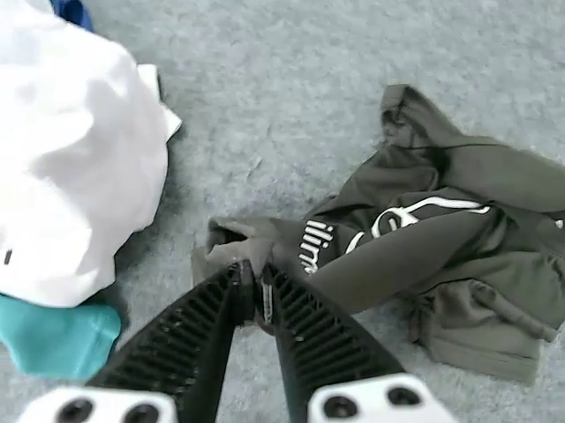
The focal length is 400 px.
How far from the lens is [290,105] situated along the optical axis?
33.1 cm

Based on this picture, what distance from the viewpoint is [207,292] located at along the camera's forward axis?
115 mm

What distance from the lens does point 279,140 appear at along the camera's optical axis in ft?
1.064

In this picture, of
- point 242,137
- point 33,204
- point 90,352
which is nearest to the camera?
point 33,204

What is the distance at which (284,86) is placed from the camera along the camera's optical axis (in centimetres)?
33.4

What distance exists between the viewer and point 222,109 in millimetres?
322

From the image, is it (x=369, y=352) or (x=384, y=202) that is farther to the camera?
(x=384, y=202)

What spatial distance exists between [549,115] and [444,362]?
0.224m

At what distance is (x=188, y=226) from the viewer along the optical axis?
11.58 inches

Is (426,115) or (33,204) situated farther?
(426,115)

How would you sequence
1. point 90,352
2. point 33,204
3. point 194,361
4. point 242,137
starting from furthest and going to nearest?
point 242,137
point 90,352
point 33,204
point 194,361

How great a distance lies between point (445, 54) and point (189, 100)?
0.221m

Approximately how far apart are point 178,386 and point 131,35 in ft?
1.061

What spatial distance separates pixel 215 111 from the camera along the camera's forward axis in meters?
0.321

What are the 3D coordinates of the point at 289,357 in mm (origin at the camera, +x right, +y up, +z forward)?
(4, -35, 92)

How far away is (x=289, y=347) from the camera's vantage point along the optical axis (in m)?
0.095

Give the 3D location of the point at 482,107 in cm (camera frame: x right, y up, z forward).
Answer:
(17.6, 8.3, 33.8)

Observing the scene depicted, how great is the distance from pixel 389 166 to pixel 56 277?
22.7 cm

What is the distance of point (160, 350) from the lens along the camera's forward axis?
0.091 m

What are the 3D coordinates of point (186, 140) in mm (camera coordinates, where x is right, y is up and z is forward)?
(-66, 52, 312)

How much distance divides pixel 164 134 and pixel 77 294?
0.410 feet

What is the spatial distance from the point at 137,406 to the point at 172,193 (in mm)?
239

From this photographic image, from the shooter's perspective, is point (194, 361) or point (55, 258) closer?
point (194, 361)
